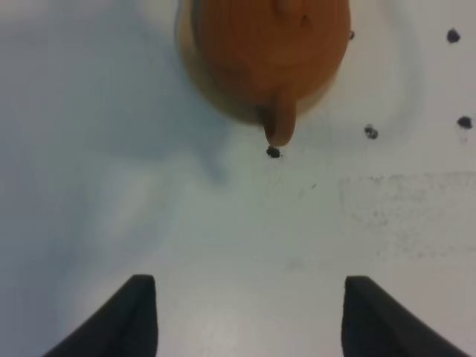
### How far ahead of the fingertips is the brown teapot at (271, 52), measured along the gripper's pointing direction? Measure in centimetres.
13.6 cm

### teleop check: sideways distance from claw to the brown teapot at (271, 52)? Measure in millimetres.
right: 13 mm

